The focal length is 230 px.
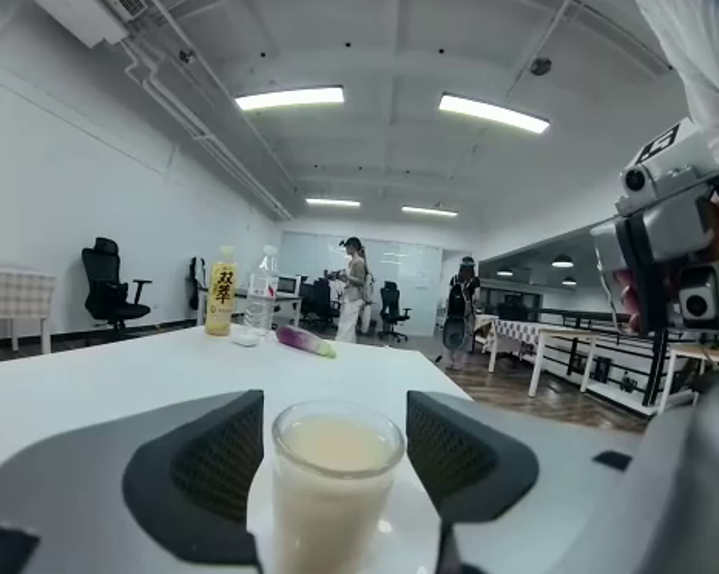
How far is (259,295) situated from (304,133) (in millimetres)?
4350

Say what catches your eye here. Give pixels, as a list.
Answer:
- cup [332,503]

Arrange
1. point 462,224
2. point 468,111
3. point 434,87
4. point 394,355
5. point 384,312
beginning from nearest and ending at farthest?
1. point 394,355
2. point 468,111
3. point 434,87
4. point 384,312
5. point 462,224

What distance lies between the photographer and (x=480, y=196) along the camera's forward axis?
536.8cm

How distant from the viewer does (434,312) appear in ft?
19.116

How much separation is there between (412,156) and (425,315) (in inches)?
146.54

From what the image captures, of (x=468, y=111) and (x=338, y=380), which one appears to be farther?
(x=468, y=111)

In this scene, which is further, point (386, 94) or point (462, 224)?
point (462, 224)

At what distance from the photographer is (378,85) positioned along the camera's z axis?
2.562 m

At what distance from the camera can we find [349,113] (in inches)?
124.79

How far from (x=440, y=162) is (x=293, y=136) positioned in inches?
115.76

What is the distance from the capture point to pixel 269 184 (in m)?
5.013

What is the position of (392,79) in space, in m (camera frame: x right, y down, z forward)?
(0.484, -2.698, 2.426)

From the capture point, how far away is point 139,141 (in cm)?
182.3

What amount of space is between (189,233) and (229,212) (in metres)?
1.168

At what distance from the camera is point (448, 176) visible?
4819 mm

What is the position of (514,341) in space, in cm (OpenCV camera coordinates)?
(216.9, 76.2, 292.7)

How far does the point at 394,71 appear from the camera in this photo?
90.35 inches
